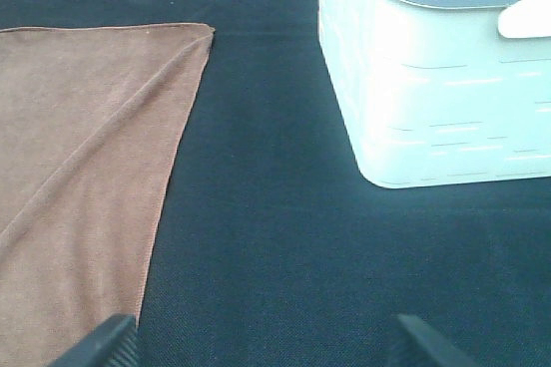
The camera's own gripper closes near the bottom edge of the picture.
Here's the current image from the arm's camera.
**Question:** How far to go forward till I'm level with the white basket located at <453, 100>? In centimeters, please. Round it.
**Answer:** 28 centimeters

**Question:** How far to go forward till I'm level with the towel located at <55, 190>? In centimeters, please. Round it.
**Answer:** 37 centimeters

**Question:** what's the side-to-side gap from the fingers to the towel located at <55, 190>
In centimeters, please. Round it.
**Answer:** left 20 centimeters

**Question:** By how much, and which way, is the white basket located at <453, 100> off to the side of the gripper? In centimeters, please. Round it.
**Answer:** right 15 centimeters

